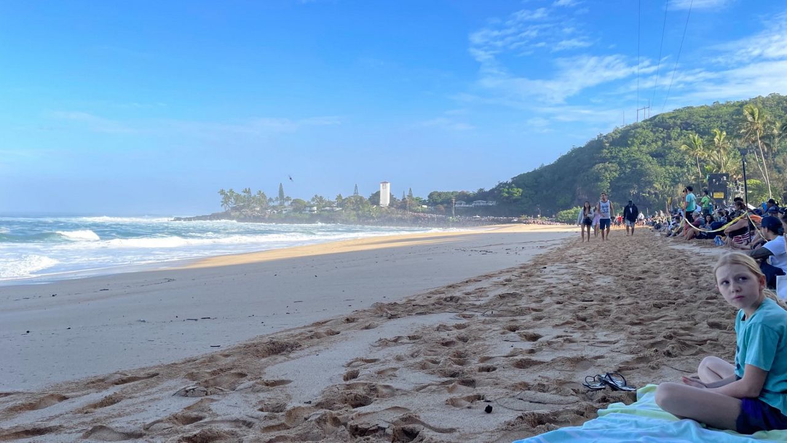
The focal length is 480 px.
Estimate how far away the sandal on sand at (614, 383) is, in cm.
257.8
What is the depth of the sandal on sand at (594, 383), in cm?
261.3
